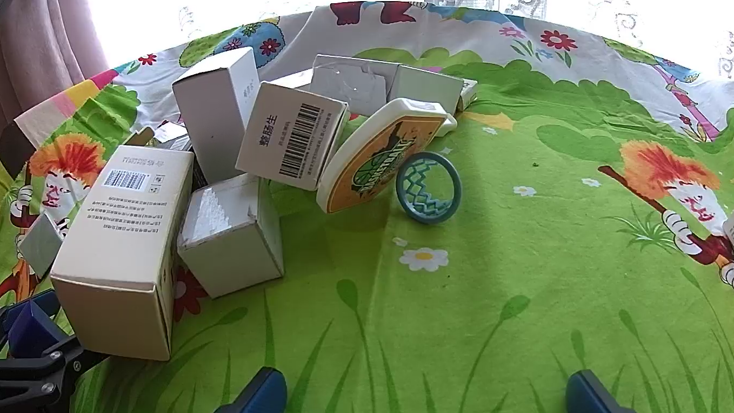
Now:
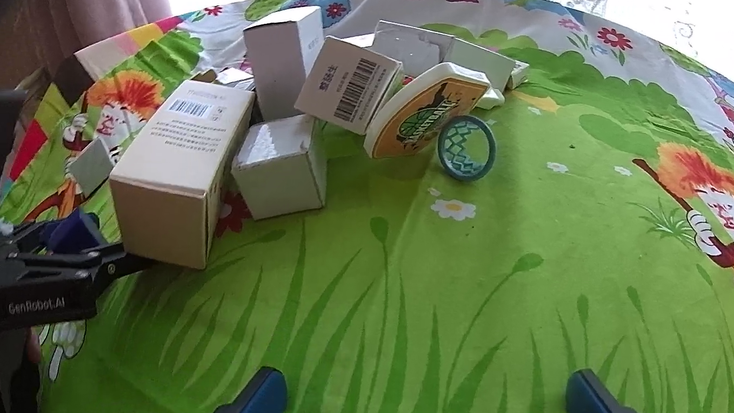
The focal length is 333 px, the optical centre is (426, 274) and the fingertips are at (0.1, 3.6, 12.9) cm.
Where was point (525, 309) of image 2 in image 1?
[519, 359]
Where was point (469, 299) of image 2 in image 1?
[460, 359]
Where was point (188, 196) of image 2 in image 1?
[137, 292]
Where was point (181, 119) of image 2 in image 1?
[119, 195]
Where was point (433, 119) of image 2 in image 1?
[389, 162]
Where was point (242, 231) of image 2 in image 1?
[202, 312]
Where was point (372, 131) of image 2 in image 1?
[324, 185]
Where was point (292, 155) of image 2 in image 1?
[240, 227]
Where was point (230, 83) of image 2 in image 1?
[167, 141]
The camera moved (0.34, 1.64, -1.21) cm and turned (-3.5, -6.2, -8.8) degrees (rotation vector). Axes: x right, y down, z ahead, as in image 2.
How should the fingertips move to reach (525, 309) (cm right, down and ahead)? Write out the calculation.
In image 1: (519, 359)
Lens distortion: small
Corrected for the turn = (519, 359) rotated by (3.5, 6.2, 8.8) degrees = (544, 356)
Parallax in y = 356 − 309 = 47 px
Pixels from centre = 356 − 274 = 82 px
Depth = (focal length × move down − pixels from centre × move ahead) ÷ parallax = (333 × 1.64 − 82 × (-1.21)) ÷ 47 = (546.12 − (-99.22)) ÷ 47 = 645.34 ÷ 47 = 13.7 cm
Right of the camera = (x − centre x) × depth ÷ focal length = (525 − 426) × 13.7 ÷ 333 = 4.1 cm
Down from the camera = (y − centre y) × depth ÷ focal length = (309 − 274) × 13.7 ÷ 333 = 1.4 cm
From the fingertips = (right, down, depth) − fingertips = (4.1, 1.4, 13.7) − (0.1, 3.6, 12.9) = (4.0, -2.2, 0.8) cm
Is that point where the fingertips would close? no
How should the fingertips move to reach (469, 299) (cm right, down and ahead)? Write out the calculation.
In image 1: (460, 359)
Lens distortion: small
Corrected for the turn = (460, 359) rotated by (3.5, 6.2, 8.8) degrees = (484, 346)
Parallax in y = 346 − 299 = 47 px
Pixels from centre = 346 − 274 = 72 px
Depth = (focal length × move down − pixels from centre × move ahead) ÷ parallax = (333 × 1.64 − 72 × (-1.21)) ÷ 47 = (546.12 − (-87.12)) ÷ 47 = 633.24 ÷ 47 = 13.5 cm
Right of the camera = (x − centre x) × depth ÷ focal length = (469 − 426) × 13.5 ÷ 333 = 1.7 cm
Down from the camera = (y − centre y) × depth ÷ focal length = (299 − 274) × 13.5 ÷ 333 = 1.0 cm
From the fingertips = (right, down, depth) − fingertips = (1.7, 1.0, 13.5) − (0.1, 3.6, 12.9) = (1.6, -2.6, 0.6) cm
Is that point where the fingertips would close? no
